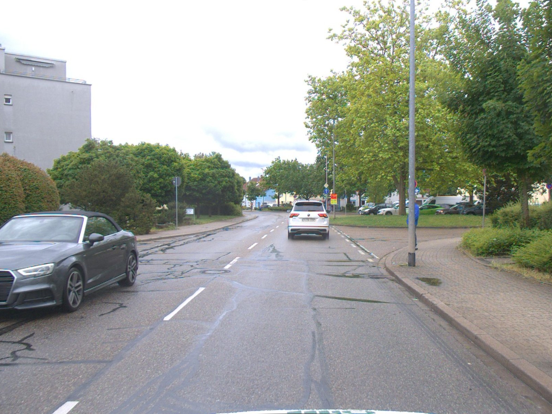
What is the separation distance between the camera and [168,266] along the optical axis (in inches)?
544

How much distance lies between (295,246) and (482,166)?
680 cm

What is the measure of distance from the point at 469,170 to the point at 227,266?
1206 inches

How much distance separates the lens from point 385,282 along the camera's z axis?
11067 mm

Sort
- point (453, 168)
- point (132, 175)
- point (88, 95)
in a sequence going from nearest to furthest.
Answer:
point (132, 175)
point (453, 168)
point (88, 95)

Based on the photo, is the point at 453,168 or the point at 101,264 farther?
the point at 453,168

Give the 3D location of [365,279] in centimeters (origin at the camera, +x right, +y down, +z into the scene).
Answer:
(184, 142, 1137)

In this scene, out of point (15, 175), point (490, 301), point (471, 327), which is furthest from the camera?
point (15, 175)

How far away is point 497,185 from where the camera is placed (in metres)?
42.8

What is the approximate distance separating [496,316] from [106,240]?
624cm

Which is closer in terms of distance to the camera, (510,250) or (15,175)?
(510,250)

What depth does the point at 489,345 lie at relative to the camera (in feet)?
19.3

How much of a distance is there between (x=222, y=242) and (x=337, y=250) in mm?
6199

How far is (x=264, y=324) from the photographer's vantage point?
699 cm

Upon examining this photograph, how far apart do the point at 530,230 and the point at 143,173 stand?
80.5 ft

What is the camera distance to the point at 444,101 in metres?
17.6

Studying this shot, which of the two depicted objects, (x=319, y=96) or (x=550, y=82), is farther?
(x=319, y=96)

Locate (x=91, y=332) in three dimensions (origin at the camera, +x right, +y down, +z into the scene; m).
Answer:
(-2.21, 1.44, 6.82)

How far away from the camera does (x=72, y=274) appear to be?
8.30m

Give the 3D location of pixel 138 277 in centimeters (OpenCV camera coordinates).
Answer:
(-269, 131, 1106)

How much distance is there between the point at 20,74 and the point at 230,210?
95.8ft

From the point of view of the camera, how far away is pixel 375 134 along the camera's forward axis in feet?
143

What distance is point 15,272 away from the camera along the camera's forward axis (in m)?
8.04
